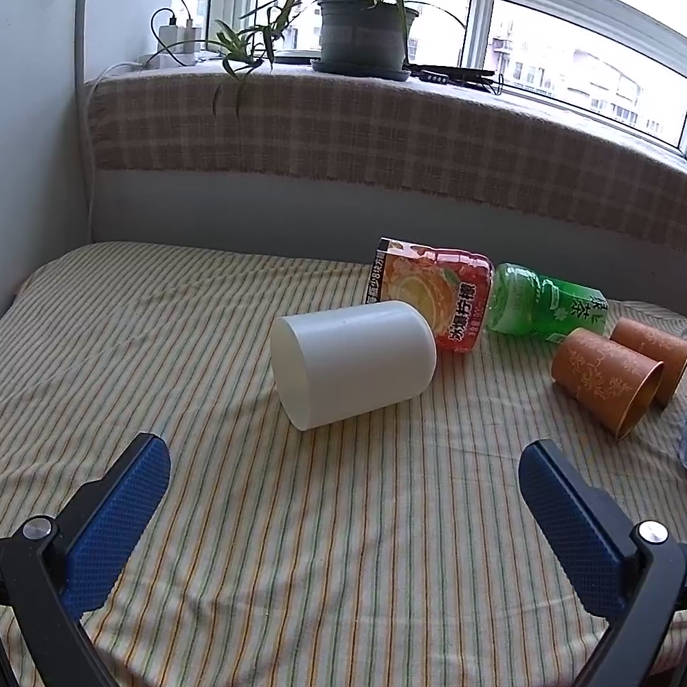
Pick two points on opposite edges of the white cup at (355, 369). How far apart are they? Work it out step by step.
Physical size ≈ 6.8 cm
Edges: (343, 308), (365, 413)
Size in the image = sqrt((365 - 343)^2 + (413 - 308)^2) = 107 px
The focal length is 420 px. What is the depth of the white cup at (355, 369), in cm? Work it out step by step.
Distance from the camera = focal length * physical size / size in the image = 420 * 6.8 / 107 = 26.7 cm
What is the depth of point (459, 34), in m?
1.010
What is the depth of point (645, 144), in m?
1.052
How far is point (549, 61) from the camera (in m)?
1.022
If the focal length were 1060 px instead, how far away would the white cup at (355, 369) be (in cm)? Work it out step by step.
Distance from the camera = focal length * physical size / size in the image = 1060 * 6.8 / 107 = 67.4 cm
